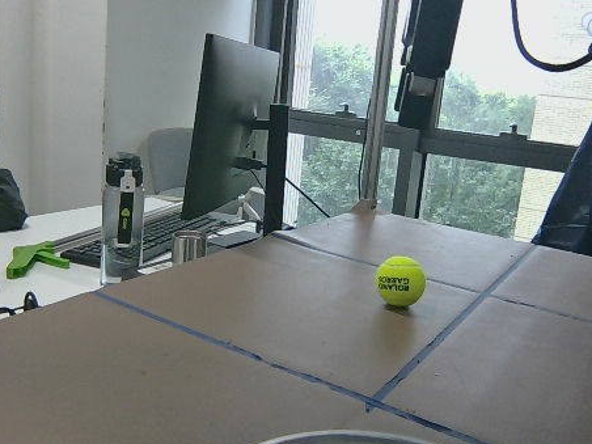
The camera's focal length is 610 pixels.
(1) Camera distance of the spot at (176, 387)?
A. 57cm
B. 113cm
Solution: A
(2) Is the spot at (74, 387) farther from the camera than the spot at (376, 349), or is it the other way around?
A. the spot at (74, 387)
B. the spot at (376, 349)
Solution: B
(3) Tell me how far it is between the spot at (74, 387) and the spot at (443, 345).
A. 9cm
B. 20cm
C. 4cm
D. 41cm
Solution: D
(4) What's the camera's distance to the spot at (63, 407)?
A. 80cm
B. 123cm
C. 52cm
D. 188cm
Solution: C
(5) Q: distance between the spot at (4, 253) and the spot at (376, 349)?
A. 435cm
B. 250cm
C. 144cm
D. 83cm
Solution: D
(6) Tell me the distance from the viewpoint to the spot at (4, 253).
A. 56cm
B. 119cm
Solution: B
(7) How much distance lies between the spot at (63, 407) and the spot at (176, 387), point to point?
A. 4cm
B. 2cm
C. 10cm
Solution: C
(8) Which is nearer to us in this shot, the spot at (443, 345) or the spot at (453, 239)?
A. the spot at (443, 345)
B. the spot at (453, 239)
Solution: A
